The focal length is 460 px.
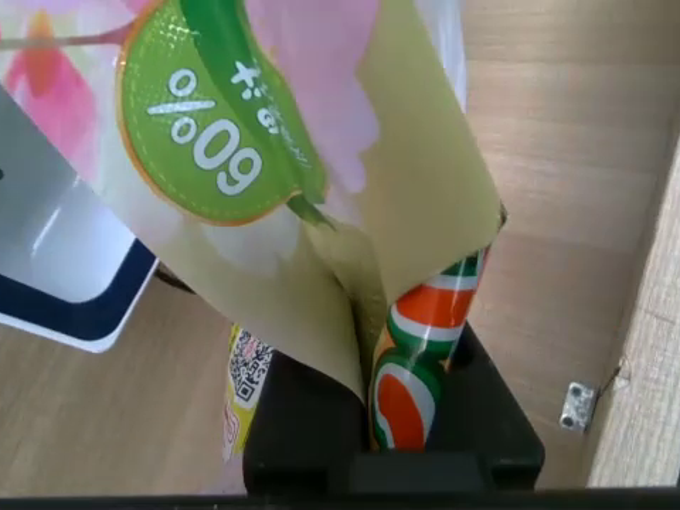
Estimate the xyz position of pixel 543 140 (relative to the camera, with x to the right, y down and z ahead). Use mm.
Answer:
(144, -81, 336)

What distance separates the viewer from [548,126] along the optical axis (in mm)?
337

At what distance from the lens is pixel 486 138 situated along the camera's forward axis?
35.4cm

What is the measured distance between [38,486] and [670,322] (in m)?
0.33

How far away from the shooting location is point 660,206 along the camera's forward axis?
0.21 m

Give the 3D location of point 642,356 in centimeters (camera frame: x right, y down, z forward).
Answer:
(12.6, 4.2, 20.0)

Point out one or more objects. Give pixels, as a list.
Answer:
- packet [250,128]
- scanner [7,228]

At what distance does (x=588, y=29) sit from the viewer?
348 millimetres

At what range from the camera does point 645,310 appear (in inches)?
8.11

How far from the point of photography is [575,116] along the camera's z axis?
0.34 metres

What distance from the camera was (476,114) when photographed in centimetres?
36.1

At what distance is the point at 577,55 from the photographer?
34.3 cm
